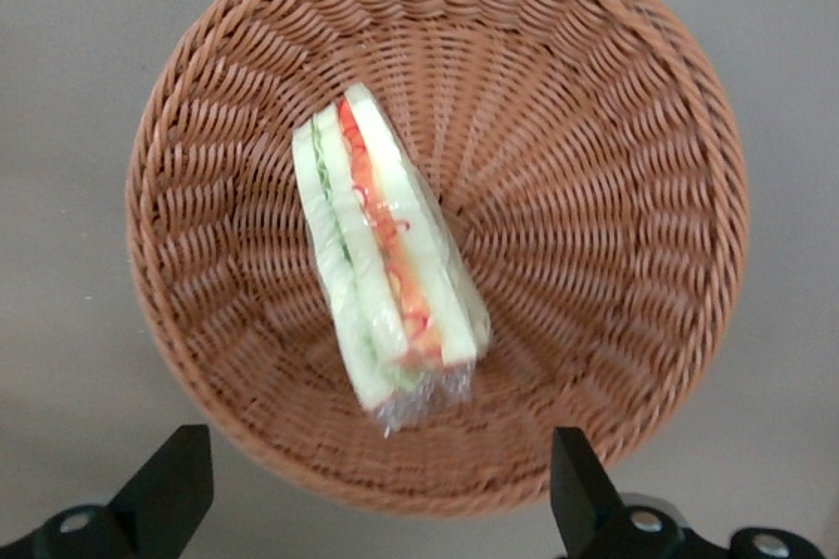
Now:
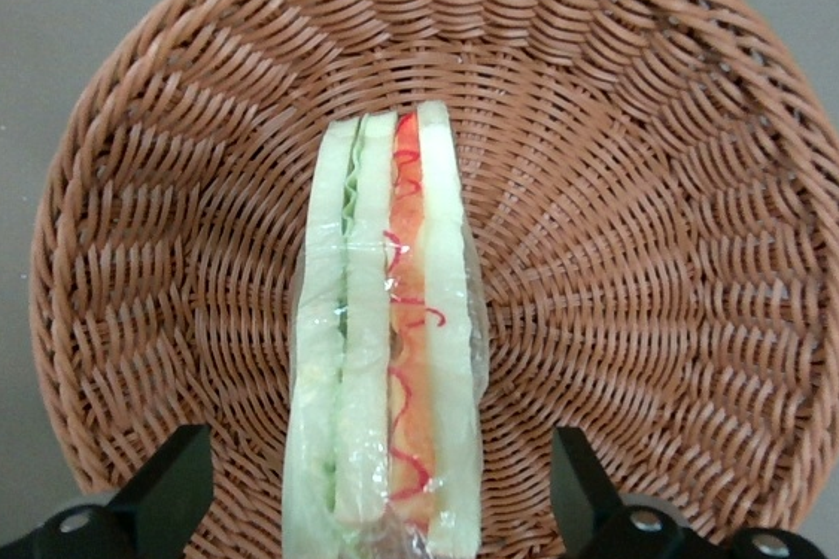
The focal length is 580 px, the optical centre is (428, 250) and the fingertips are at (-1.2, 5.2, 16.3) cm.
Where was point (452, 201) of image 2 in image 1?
[389, 148]
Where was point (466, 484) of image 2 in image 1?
[454, 315]
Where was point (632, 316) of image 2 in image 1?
[583, 219]
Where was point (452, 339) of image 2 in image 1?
[418, 235]
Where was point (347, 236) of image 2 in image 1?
[330, 200]
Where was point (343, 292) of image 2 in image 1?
[339, 235]
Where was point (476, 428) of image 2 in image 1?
[449, 282]
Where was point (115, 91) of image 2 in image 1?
[158, 124]
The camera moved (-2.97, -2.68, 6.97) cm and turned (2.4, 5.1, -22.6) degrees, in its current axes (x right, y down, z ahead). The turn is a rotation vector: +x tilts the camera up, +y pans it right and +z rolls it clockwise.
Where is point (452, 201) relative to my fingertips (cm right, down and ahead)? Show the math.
Match in image 1: (389, 148)
Lens distortion: small
Without the rotation = (389, 148) rotated by (-2.4, -5.1, 22.6) degrees = (376, 154)
Disparity in x = 376 − 452 = -76 px
Pixels from centre = 376 − 428 = -52 px
Depth = (focal length × move right − pixels from centre × move ahead) ÷ disparity = (580 × (-2.97) − (-52) × 6.97) ÷ (-76) = (-1722.6 − (-362.44)) ÷ (-76) = -1360.16 ÷ (-76) = 17.9 cm
Right of the camera = (x − centre x) × depth ÷ focal length = (452 − 428) × 17.9 ÷ 580 = 0.7 cm
Down from the camera = (y − centre y) × depth ÷ focal length = (201 − 250) × 17.9 ÷ 580 = -1.5 cm
From the fingertips = (right, down, depth) − fingertips = (0.7, -1.5, 17.9) − (-1.2, 5.2, 16.3) = (1.9, -6.7, 1.6) cm
Would closing now pinch that exact spot? no
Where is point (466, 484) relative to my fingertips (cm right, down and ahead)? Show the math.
Match in image 1: (454, 315)
Lens distortion: small
Without the rotation = (454, 315) rotated by (-2.4, -5.1, 22.6) degrees = (372, 334)
Disparity in y = 334 − 484 = -150 px
Pixels from centre = 334 − 250 = 84 px
Depth = (focal length × move down − pixels from centre × move ahead) ÷ disparity = (580 × (-2.68) − 84 × 6.97) ÷ (-150) = (-1554.4 − 585.48) ÷ (-150) = -2139.88 ÷ (-150) = 14.3 cm
Right of the camera = (x − centre x) × depth ÷ focal length = (466 − 428) × 14.3 ÷ 580 = 0.9 cm
Down from the camera = (y − centre y) × depth ÷ focal length = (484 − 250) × 14.3 ÷ 580 = 5.8 cm
From the fingertips = (right, down, depth) − fingertips = (0.9, 5.8, 14.3) − (-1.2, 5.2, 16.3) = (2.1, 0.6, -2.0) cm
Would closing now pinch that exact spot? maybe
